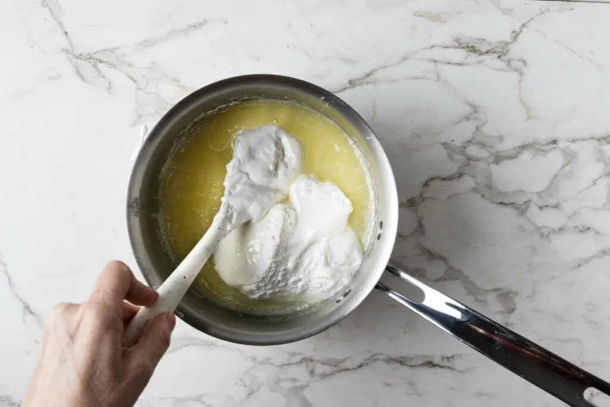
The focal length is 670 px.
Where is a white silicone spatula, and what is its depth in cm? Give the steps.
Position in the image: (237, 208)
Endpoints: (130, 345), (287, 134)
Span in the image = √((287 - 130)² + (345 - 134)²) = 263 px
Physical span ≈ 20.3 cm
Distance from the camera = focal length · physical span / span in the image = 670 · 20.3 / 263 = 51.7 cm
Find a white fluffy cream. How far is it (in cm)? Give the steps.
Position in the image: (295, 247)
Endpoints: (224, 280), (352, 209)
Span in the image = √((352 - 224)² + (280 - 209)²) = 146 px
Physical span ≈ 11.4 cm
Distance from the camera = focal length · physical span / span in the image = 670 · 11.4 / 146 = 52.3 cm
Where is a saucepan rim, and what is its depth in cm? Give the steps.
Position in the image: (383, 195)
Endpoints: (156, 125), (386, 262)
Span in the image = √((386 - 156)² + (262 - 125)²) = 268 px
Physical span ≈ 19.5 cm
Distance from the camera = focal length · physical span / span in the image = 670 · 19.5 / 268 = 48.8 cm
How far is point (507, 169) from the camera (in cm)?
56.0
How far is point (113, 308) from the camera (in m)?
0.412
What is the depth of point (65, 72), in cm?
56.4
